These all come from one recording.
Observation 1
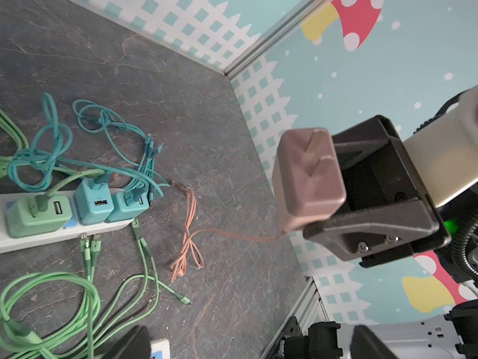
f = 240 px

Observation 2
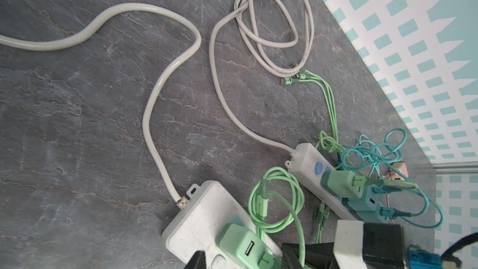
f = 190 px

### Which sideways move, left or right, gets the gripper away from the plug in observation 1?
right

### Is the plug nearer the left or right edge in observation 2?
right

